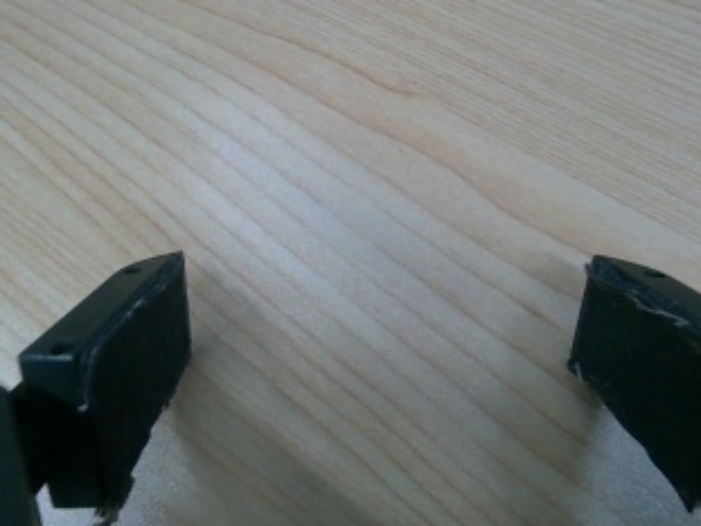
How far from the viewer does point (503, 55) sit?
5.93 inches

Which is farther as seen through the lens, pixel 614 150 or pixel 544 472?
pixel 614 150

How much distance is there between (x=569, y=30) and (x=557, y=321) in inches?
3.92

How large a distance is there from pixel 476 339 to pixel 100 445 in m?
0.078

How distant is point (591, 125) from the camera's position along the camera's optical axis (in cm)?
13.9

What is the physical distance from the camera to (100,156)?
13.0 cm

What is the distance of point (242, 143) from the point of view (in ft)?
0.436

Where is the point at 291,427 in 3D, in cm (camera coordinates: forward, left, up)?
(10.1, 1.2, -3.4)

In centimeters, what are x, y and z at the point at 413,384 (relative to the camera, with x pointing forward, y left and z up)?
(10.6, -1.3, -2.6)

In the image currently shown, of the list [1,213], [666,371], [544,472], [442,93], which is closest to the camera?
[666,371]

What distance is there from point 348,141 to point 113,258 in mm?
68

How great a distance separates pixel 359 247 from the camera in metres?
0.120

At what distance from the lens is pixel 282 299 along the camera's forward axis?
0.373 feet

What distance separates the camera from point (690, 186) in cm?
13.0

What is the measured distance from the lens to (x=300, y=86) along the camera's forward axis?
14.3 centimetres

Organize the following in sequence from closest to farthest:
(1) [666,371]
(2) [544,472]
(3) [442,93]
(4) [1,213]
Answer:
(1) [666,371] < (2) [544,472] < (4) [1,213] < (3) [442,93]

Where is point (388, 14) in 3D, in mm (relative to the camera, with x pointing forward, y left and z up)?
(158, -12, 80)

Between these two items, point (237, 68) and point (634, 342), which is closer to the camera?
point (634, 342)

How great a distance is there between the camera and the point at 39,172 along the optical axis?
12.7 centimetres

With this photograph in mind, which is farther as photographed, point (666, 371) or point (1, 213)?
point (1, 213)

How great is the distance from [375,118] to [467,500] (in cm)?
9.8

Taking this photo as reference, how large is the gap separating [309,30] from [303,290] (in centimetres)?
8.9
